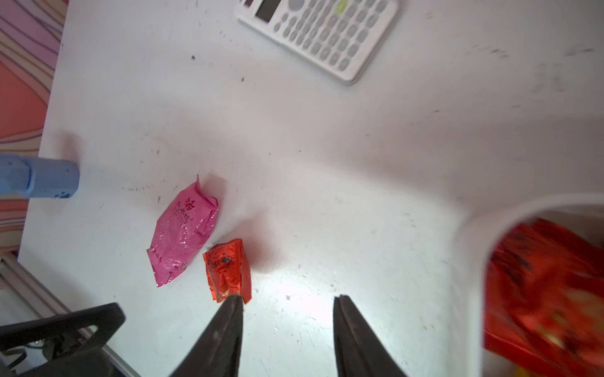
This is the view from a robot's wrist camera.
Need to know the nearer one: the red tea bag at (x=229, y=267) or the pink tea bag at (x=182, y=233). The red tea bag.
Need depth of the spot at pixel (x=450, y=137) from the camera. Approx. 7.4 inches.
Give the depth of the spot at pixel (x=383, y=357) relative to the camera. Approx. 2.4 inches.
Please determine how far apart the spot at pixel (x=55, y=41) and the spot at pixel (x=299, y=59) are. Approx. 19.7 inches.
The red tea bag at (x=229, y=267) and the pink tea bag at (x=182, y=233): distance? Approx. 3.0 inches.
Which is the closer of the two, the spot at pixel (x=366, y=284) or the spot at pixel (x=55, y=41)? The spot at pixel (x=366, y=284).
